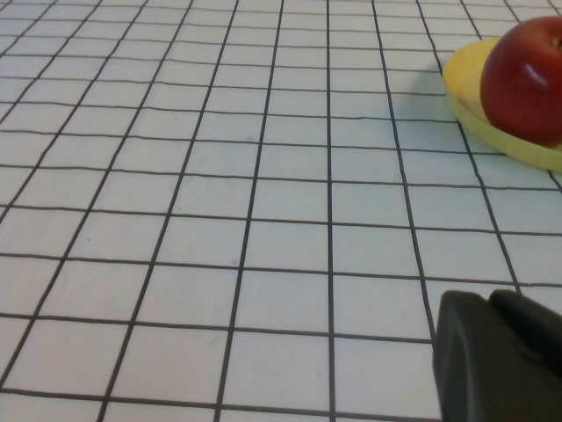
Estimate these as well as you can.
In terms of distance to the camera, between point x=98, y=191 and point x=92, y=343 the larger belongs to point x=98, y=191.
The yellow plate at pixel x=492, y=132 appears at a camera distance of 35 cm.
For point x=118, y=190 versus point x=415, y=74, closer to the camera is point x=118, y=190.
In camera coordinates, point x=122, y=395 has a depth of 24 cm.
Point x=89, y=235 appears at a camera distance of 31 cm.
From the viewpoint of this photo, point x=551, y=99 is 32 cm away.
Straight-line distance, the yellow plate at pixel x=492, y=132 to point x=89, y=235: 26 cm.
